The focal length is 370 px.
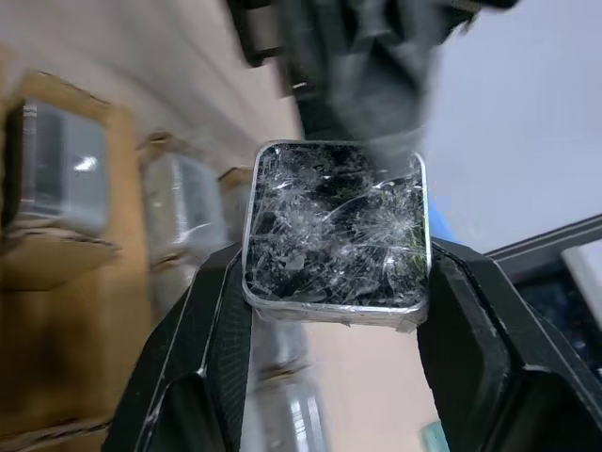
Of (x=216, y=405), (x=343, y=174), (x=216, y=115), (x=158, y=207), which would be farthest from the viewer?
(x=216, y=115)

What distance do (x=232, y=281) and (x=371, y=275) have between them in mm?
29

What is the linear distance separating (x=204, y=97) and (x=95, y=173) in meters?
0.157

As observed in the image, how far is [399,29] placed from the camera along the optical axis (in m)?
0.068

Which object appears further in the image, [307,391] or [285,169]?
[307,391]

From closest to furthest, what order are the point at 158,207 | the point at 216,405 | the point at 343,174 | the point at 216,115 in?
1. the point at 216,405
2. the point at 343,174
3. the point at 158,207
4. the point at 216,115

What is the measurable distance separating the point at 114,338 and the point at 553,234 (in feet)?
2.534

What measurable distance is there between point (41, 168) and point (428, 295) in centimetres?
10.5

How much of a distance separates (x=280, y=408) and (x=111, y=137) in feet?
0.402

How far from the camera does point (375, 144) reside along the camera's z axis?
0.268ft

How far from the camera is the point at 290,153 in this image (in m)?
0.092

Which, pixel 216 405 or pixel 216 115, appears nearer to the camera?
pixel 216 405

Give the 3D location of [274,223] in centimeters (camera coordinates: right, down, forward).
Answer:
(-0.5, 0.0, 8.5)

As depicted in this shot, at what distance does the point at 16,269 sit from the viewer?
0.322ft

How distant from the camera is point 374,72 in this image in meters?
0.073

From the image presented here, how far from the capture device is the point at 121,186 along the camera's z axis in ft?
0.433

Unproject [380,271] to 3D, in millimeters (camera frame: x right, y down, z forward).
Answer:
(18, 10, 80)

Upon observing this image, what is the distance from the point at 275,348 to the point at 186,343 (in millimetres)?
98

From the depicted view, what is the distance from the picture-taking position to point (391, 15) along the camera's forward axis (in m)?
0.068

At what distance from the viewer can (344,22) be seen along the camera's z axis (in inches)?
2.74

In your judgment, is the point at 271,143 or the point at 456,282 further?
the point at 271,143

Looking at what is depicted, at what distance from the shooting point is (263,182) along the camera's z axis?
8.9cm

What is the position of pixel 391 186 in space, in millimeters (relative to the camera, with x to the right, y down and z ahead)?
(22, -9, 86)
